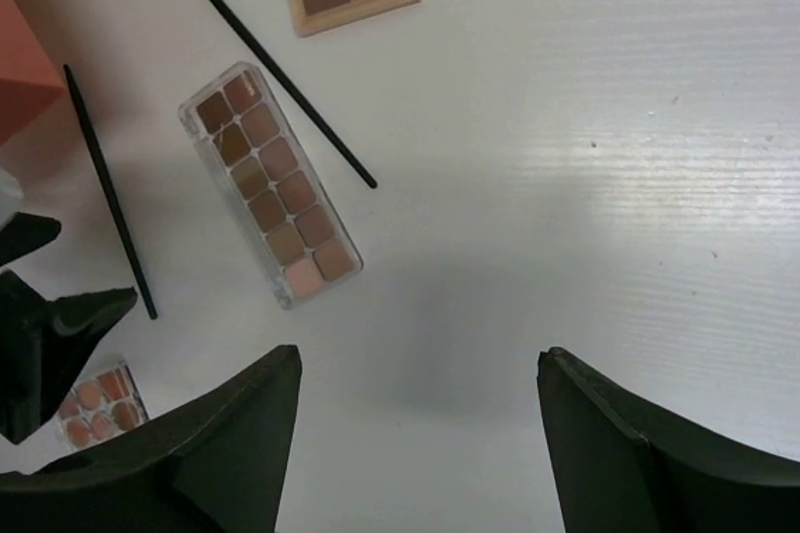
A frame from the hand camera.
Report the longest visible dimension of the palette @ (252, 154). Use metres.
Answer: 0.132 m
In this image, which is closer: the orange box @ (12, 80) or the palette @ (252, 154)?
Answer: the orange box
